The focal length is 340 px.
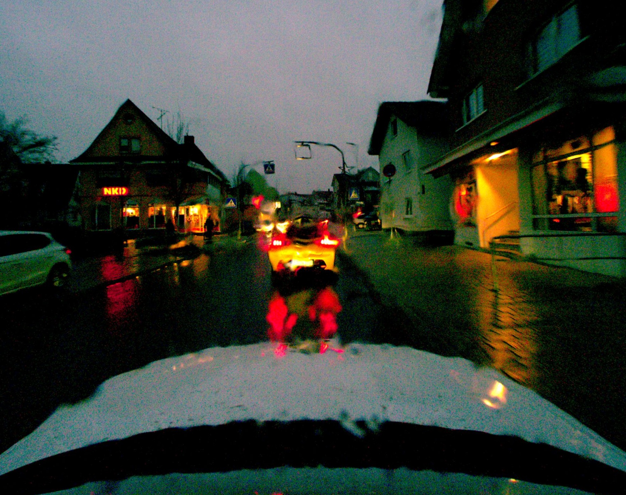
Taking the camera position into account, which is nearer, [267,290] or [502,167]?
[267,290]

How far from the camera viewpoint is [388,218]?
25562 mm

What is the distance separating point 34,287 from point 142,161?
26630mm

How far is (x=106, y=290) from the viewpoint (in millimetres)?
7924

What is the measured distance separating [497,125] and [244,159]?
66.9 feet

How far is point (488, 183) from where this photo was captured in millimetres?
11549

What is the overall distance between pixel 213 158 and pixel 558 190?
22351 millimetres

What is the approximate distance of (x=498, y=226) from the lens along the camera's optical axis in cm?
1157

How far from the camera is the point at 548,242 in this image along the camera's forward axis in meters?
8.60

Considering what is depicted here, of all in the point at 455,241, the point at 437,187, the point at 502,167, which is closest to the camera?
the point at 502,167

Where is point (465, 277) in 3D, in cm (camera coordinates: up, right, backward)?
(-63, 333, -768)

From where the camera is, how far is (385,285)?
24.7 ft

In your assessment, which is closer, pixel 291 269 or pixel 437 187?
pixel 291 269

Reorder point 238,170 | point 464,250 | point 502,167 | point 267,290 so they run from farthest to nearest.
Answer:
point 238,170
point 464,250
point 502,167
point 267,290

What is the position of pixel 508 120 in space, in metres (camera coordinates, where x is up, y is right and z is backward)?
(2.92, 4.52, -7.82)

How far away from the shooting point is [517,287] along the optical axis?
6.41m

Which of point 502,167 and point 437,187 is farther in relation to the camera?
point 437,187

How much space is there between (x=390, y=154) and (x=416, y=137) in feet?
16.5

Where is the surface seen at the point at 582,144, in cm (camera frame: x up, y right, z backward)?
(220, 574, -730)

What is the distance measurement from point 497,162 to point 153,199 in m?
29.4

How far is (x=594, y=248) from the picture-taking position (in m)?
7.20

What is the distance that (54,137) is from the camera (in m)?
12.6

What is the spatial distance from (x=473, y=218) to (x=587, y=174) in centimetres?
549
